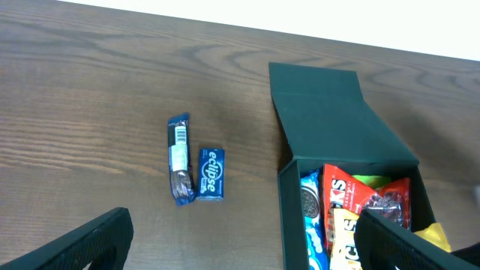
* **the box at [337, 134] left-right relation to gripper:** Right.
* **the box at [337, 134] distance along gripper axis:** 28.2 centimetres.
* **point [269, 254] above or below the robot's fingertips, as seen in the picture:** Below.
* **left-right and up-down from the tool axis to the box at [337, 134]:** 15.5 centimetres to the right, then 9.9 centimetres down.
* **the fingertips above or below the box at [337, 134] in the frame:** Below.
